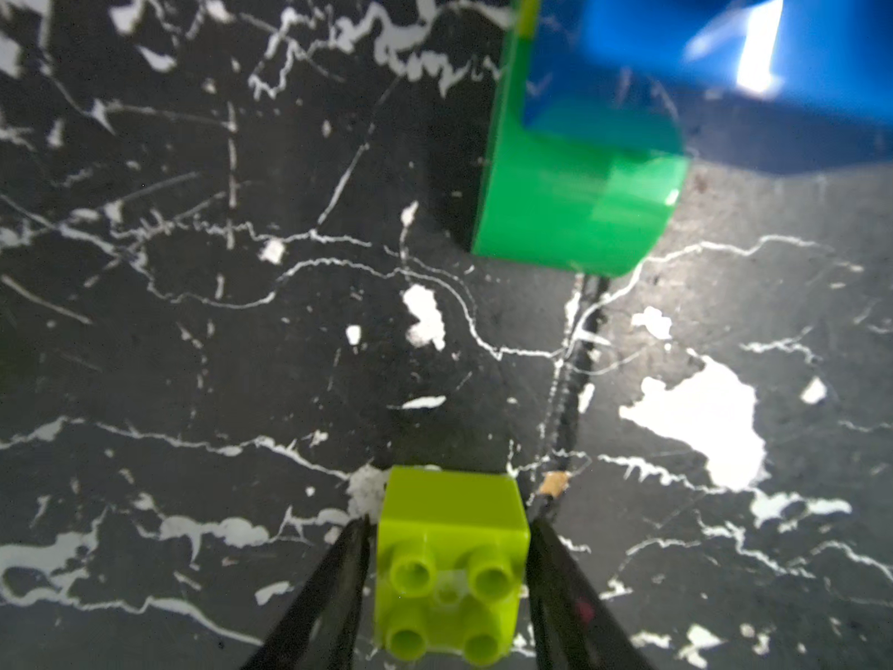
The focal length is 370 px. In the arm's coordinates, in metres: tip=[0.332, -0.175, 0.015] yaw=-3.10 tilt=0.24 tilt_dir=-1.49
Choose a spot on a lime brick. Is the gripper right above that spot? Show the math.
Lime brick: pixel (452, 557)
Spot straight below the gripper: (451, 540)
Gap right in the picture ≈ 0.000 m
Gap up in the picture ≈ 0.009 m, after correcting for the viewing angle (in raw pixels, the point is below the landing spot)
Picture right, in the arm's axes = (cos(yaw), sin(yaw)) = (cos(-3.10), sin(-3.10)) = (-0.999, -0.042)
Picture up, in the arm's axes = (-sin(yaw), cos(yaw)) = (0.042, -0.999)
Move = gap right × picture right + gap up × picture up = 0.000 × (-0.999, -0.042) + 0.009 × (0.042, -0.999) = (0.000, -0.009) m
New position = tip + move = (0.332, -0.175) + (0.000, -0.009) = (0.332, -0.184) m
Length of the move = √(0.000² + (-0.009)²) = 0.009 m
Lined up (within 0.02 m)? 0.009 < 0.02, so yes
